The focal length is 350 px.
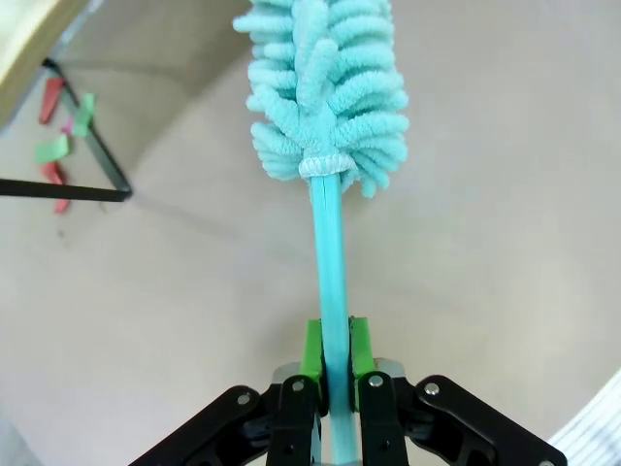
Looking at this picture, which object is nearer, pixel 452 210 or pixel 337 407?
pixel 337 407

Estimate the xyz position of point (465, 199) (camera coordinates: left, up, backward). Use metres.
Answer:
(-0.103, 0.027, -0.225)

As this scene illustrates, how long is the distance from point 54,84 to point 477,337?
1.444 feet

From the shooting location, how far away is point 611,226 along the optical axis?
8.21 inches

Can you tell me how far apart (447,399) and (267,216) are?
0.178m

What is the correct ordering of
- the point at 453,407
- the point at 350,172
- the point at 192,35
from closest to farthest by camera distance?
the point at 453,407
the point at 350,172
the point at 192,35

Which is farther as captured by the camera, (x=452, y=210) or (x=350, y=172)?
(x=452, y=210)

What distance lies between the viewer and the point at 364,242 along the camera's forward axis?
0.769 feet

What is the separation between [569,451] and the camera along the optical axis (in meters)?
0.218

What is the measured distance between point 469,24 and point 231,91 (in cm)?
19.0

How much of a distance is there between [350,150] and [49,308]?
32.9 cm

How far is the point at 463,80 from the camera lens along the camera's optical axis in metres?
0.220

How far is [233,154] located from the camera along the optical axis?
24.3 cm

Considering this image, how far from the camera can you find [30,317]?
278 millimetres

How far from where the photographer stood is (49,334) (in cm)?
27.5

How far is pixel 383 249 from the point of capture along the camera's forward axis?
23.3 cm

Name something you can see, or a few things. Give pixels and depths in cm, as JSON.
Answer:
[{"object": "teal duster", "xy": [325, 87], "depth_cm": 10.5}]

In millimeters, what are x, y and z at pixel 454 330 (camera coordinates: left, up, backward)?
(-99, -64, -229)
